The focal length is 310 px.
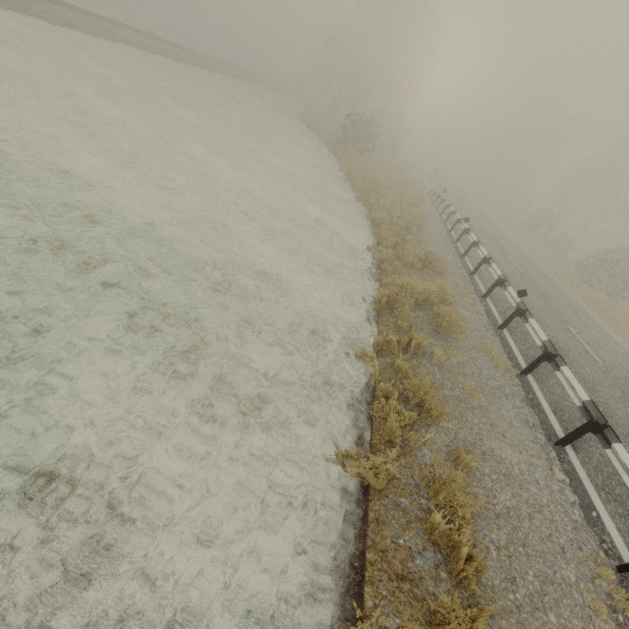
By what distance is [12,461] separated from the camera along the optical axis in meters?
3.19

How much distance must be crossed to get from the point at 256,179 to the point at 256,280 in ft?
25.4

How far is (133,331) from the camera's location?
4984mm

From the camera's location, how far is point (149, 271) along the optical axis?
6.26 m

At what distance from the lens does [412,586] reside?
3252 millimetres

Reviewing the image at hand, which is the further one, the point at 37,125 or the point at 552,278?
the point at 552,278

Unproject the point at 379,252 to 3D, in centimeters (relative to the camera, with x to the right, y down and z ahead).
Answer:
(228, -217, 1095)

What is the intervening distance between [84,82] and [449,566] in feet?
70.1

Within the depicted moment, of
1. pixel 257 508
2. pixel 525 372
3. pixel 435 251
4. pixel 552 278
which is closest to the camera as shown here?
pixel 257 508

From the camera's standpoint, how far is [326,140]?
1091 inches

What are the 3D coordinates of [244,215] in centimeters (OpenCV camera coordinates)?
(-224, -316, 1005)

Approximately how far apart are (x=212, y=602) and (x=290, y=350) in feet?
12.1

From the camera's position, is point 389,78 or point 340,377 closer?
point 340,377

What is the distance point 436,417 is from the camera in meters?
5.05

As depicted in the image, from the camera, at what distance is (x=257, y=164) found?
1517cm

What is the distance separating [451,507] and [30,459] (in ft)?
16.0

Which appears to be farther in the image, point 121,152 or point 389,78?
point 389,78

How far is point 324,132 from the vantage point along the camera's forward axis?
99.5ft

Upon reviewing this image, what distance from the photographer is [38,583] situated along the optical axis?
264cm

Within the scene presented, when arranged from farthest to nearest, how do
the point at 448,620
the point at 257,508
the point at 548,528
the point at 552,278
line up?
the point at 552,278 > the point at 548,528 > the point at 257,508 > the point at 448,620

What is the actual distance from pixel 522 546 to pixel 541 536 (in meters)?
0.49
